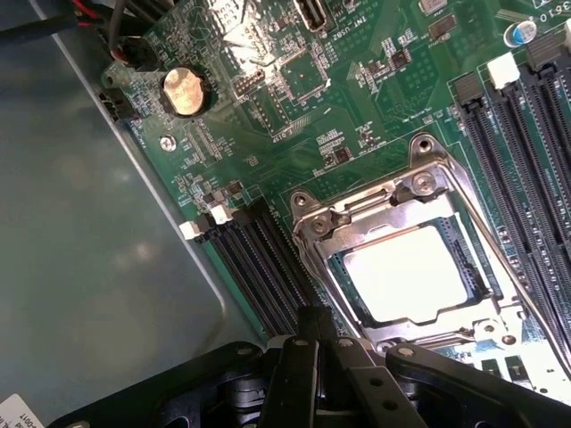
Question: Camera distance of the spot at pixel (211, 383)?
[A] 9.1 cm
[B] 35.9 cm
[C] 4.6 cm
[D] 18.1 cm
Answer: A

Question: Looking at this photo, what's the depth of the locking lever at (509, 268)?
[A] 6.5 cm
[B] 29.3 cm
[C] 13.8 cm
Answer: C

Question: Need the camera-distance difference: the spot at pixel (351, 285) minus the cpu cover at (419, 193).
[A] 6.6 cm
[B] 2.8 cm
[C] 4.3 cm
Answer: B

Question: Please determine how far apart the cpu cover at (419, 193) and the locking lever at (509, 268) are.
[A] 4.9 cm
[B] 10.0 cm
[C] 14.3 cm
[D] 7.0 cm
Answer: A

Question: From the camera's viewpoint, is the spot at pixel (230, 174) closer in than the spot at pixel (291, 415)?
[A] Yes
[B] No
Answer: B

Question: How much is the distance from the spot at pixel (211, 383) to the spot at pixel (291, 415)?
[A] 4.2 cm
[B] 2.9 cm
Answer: B

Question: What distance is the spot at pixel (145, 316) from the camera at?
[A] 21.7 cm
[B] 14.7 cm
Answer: B

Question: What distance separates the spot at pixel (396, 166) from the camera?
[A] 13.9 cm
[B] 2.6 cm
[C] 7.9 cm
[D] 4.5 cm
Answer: A

